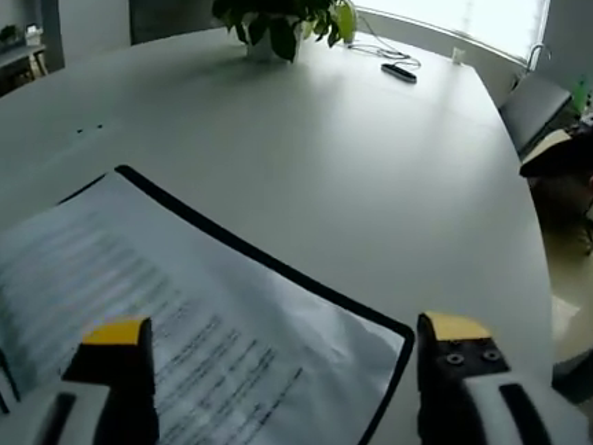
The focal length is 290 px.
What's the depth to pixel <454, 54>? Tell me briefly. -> Pixel <454, 54> is at a depth of 118.2 centimeters.
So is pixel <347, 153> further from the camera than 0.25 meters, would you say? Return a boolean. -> true
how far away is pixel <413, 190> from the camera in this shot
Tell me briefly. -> In this image, the depth of pixel <413, 190> is roughly 30.3 centimeters.
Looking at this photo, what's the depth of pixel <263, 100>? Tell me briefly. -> Seen from the camera, pixel <263, 100> lies at a depth of 43.5 centimeters.
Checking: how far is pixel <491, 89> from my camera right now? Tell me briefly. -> Looking through the camera, pixel <491, 89> is about 162.4 centimeters away.
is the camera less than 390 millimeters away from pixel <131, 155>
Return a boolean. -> true
